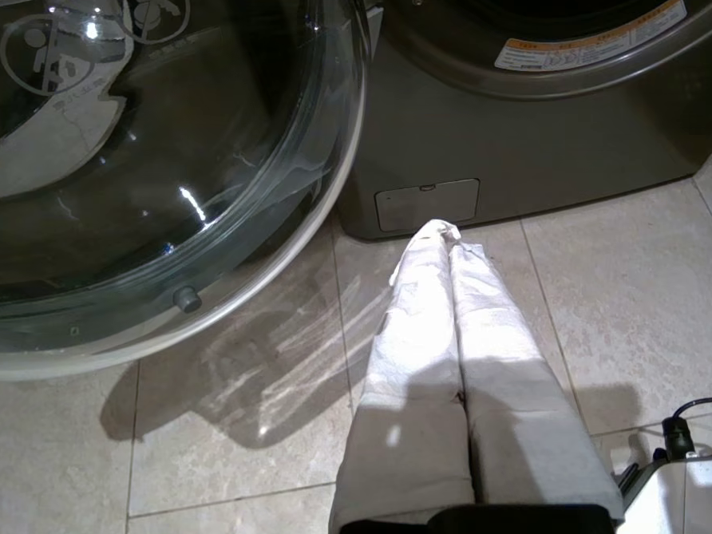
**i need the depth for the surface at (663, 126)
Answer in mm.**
Around 743 millimeters

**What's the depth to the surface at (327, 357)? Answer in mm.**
Around 824 millimeters

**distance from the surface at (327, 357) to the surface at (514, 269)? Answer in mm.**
Around 343 millimeters

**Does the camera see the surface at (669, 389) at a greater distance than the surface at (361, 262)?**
No

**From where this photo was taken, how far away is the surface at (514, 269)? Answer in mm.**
Around 856 millimeters

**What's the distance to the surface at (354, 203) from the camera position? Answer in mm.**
Around 808 millimeters

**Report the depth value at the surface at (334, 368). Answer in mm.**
Around 814 millimeters

